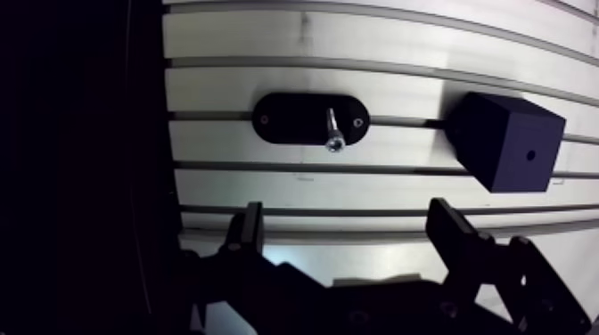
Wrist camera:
Question: If the image is split into two equal columns numbered 0 and 1 from the left, which holds the dark block at x=504, y=133, column 1 or column 0?
Answer: column 1

Question: Moving sideways at a steady speed, the dark block at x=504, y=133 would exit the picture quickest by heading which way, left or right?
Answer: right

